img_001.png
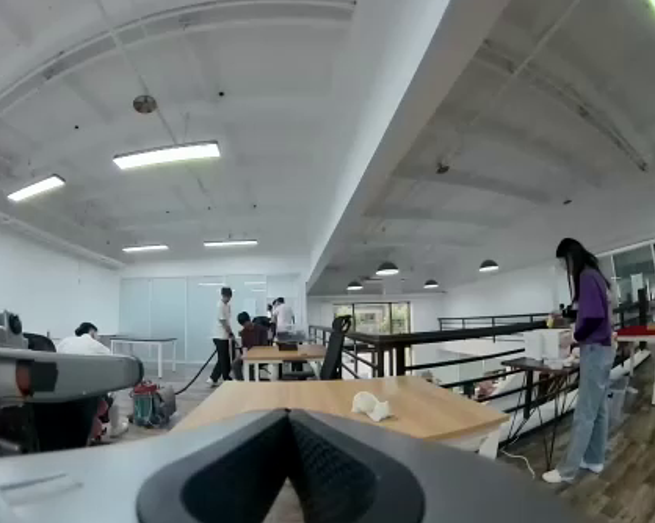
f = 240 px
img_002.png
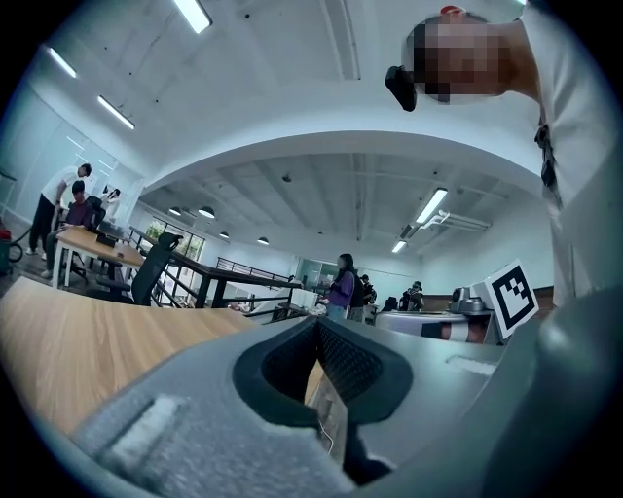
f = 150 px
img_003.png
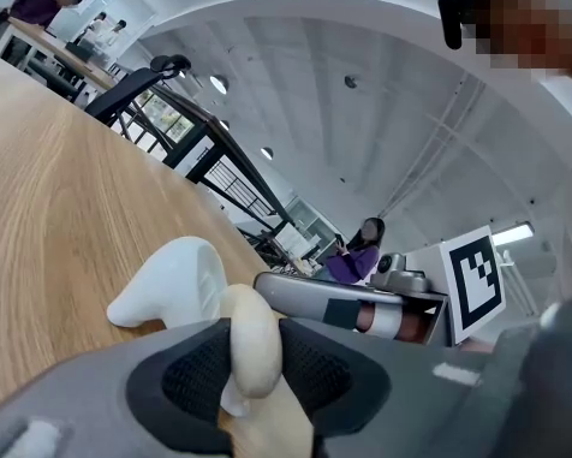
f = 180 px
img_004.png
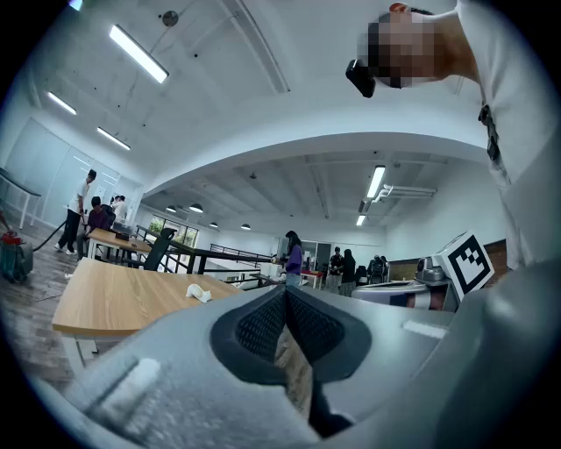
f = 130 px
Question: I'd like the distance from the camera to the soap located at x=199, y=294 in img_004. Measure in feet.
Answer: 2.2

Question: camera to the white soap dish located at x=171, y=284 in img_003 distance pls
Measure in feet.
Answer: 0.3

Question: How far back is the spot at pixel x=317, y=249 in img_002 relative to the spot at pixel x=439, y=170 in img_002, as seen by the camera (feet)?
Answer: 13.0

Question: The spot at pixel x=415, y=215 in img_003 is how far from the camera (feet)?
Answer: 14.0

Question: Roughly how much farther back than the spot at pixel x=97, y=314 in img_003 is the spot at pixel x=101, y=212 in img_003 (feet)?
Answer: 0.2

